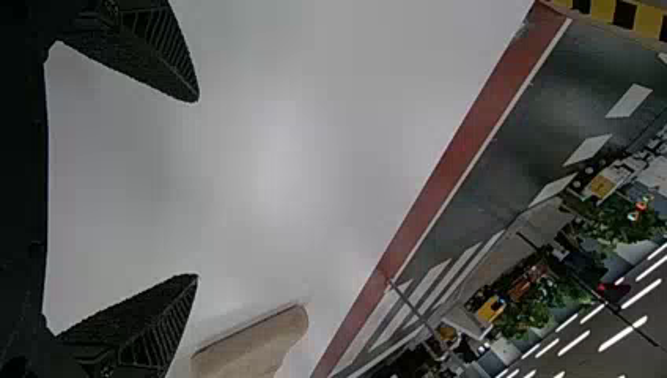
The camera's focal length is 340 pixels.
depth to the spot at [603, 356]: 6.2 m
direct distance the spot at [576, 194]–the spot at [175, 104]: 8.5 m
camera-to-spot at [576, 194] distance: 7.0 m
